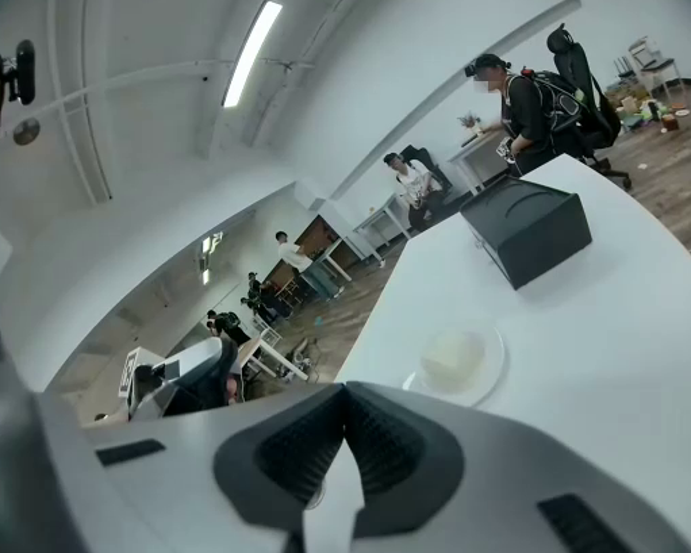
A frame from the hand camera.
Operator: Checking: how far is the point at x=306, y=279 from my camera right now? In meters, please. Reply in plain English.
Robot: The z-distance from the camera to the point at x=306, y=279 is 3.725 meters.
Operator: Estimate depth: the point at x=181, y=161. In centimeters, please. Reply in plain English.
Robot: The camera sees the point at x=181, y=161 at a depth of 213.8 centimeters.
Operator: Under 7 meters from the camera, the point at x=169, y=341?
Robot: Yes.
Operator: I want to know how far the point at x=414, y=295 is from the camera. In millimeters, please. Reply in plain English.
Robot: Seen from the camera, the point at x=414, y=295 lies at a depth of 449 millimeters.
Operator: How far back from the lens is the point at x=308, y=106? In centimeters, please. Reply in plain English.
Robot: The camera is separated from the point at x=308, y=106 by 248.4 centimeters.
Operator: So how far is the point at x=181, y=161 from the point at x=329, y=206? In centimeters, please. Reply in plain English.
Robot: The vector from the point at x=181, y=161 to the point at x=329, y=206 has a length of 238.2 centimeters.
